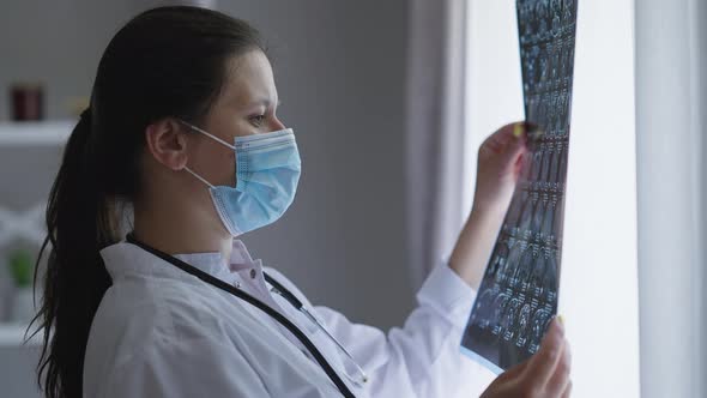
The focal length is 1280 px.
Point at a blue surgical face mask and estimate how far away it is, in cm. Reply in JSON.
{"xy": [257, 180], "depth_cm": 132.2}
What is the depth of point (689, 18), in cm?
112.6
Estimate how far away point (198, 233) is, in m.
1.307
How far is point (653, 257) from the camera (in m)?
1.155
